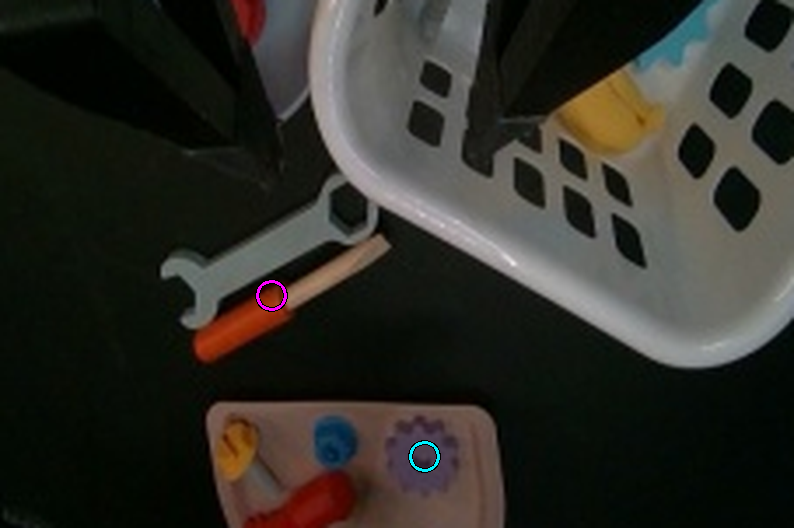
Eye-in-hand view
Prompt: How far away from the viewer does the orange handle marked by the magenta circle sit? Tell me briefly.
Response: 33.0 centimetres or so.

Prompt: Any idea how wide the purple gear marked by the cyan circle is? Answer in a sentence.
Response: It measures about 4.9 centimetres.

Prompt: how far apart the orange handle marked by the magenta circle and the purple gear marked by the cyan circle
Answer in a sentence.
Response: It comes to 13.3 centimetres.

